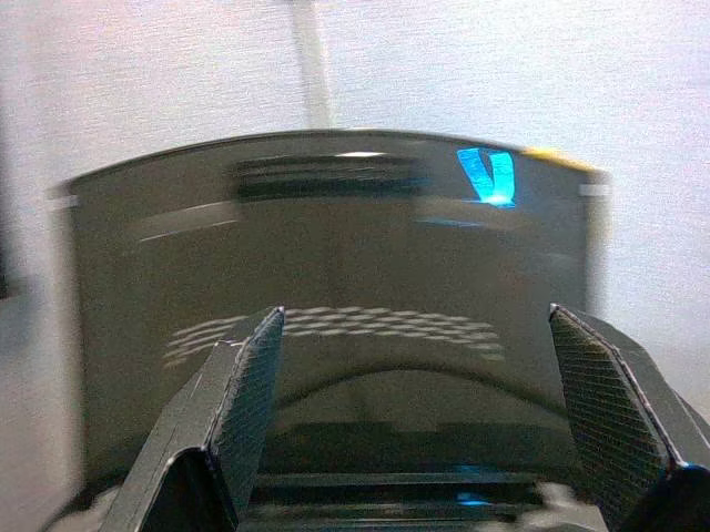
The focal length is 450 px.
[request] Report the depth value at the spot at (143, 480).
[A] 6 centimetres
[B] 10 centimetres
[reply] A
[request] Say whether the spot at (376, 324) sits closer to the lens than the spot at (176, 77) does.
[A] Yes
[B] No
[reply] A
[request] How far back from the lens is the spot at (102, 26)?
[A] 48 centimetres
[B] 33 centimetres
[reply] A
